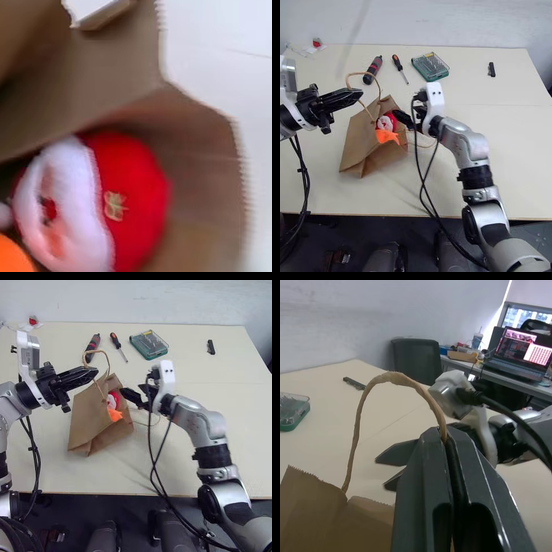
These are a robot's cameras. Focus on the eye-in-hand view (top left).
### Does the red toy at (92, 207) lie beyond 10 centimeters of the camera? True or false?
true

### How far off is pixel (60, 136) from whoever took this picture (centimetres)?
18.8 centimeters

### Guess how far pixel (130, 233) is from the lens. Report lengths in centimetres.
19.0 centimeters

